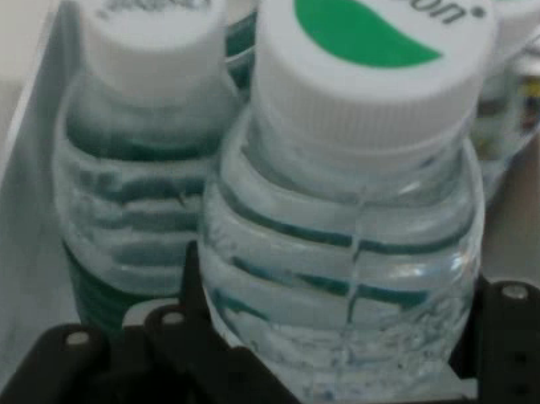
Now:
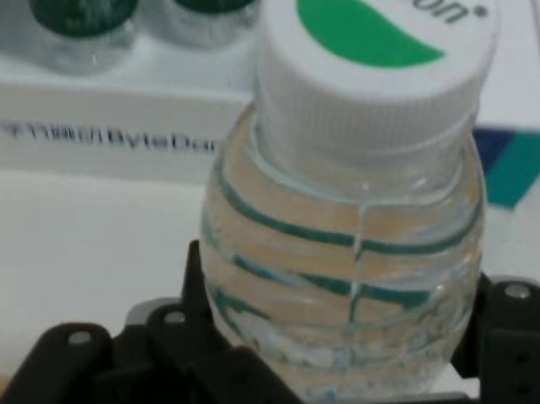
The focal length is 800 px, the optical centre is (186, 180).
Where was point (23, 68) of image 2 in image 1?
hidden
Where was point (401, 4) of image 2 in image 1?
moved
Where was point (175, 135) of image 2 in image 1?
out of view
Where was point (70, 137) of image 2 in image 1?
out of view
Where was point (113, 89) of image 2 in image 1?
out of view
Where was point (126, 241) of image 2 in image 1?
out of view
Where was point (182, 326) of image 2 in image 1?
on the gripper
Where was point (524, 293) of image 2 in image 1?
on the gripper
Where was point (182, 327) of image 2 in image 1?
on the gripper
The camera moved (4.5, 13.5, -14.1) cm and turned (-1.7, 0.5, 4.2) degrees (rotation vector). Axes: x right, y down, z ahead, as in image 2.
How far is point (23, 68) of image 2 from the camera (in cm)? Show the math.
Same point in image 1: hidden, so can't triangulate
Depth ≈ 45.3 cm
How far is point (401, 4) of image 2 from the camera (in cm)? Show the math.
Same point in image 1: it moved, so can't triangulate
Depth ≈ 12.4 cm
